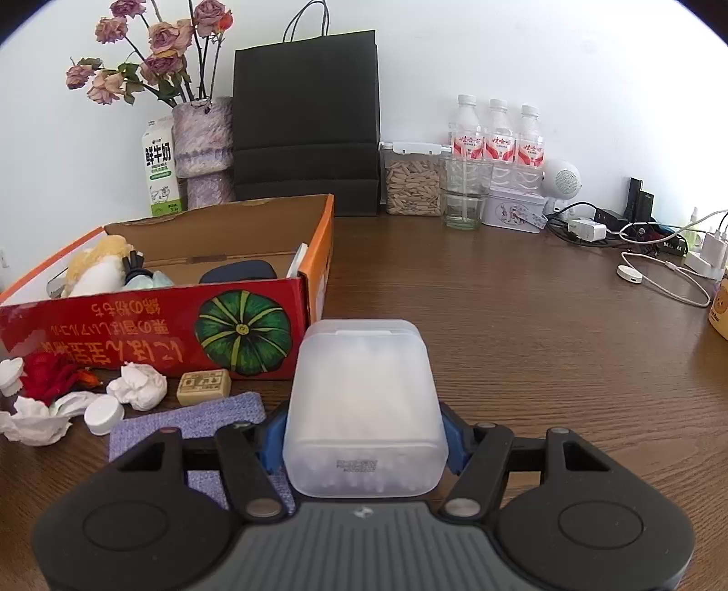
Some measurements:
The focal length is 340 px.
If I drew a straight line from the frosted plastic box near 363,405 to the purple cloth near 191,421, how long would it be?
about 10.4 cm
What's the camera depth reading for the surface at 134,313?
about 17.2 cm
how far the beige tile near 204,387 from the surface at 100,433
about 8.1 cm
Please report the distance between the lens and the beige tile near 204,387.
about 18.4 cm
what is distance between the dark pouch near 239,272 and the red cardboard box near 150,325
about 12.5 cm
